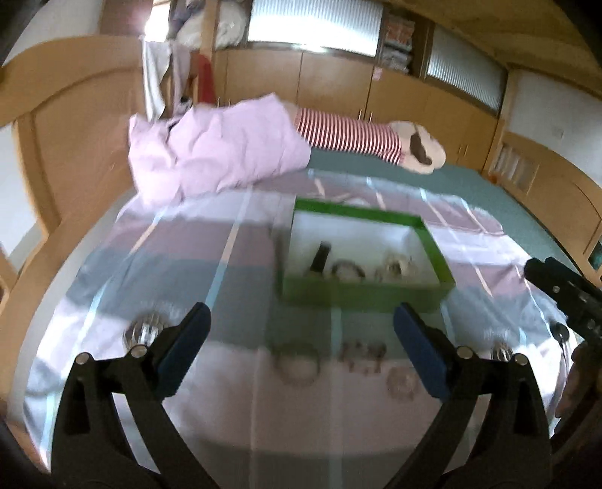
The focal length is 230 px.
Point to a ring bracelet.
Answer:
[297, 363]

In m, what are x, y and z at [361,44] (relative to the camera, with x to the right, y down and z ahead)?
(0.332, -1.074, 0.903)

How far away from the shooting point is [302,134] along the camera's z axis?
92.8cm

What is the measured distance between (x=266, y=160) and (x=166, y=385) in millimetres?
613

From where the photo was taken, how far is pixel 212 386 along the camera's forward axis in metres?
0.223

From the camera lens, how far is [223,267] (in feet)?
1.248

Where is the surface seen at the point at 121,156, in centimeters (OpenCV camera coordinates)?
(-46.5, -21.4, 43.5)

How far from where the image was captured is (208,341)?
271mm

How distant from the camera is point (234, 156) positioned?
55.2 cm

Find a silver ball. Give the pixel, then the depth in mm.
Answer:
[147, 329], 259 mm

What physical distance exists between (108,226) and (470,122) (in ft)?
6.144

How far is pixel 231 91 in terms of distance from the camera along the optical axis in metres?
0.989

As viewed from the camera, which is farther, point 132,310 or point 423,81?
point 423,81

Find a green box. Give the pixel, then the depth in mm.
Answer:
(361, 295), 316 mm

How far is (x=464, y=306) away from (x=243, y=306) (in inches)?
16.09

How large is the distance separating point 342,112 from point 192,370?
1262mm

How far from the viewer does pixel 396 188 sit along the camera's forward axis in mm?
721

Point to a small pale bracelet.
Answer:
(402, 384)

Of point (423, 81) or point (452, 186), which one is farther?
point (423, 81)

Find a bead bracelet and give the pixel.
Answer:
[362,354]

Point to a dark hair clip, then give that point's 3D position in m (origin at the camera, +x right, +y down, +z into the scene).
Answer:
[319,258], at (0.033, 0.034, 0.408)

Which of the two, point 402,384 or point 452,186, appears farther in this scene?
point 452,186

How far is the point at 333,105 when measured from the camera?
1074 mm
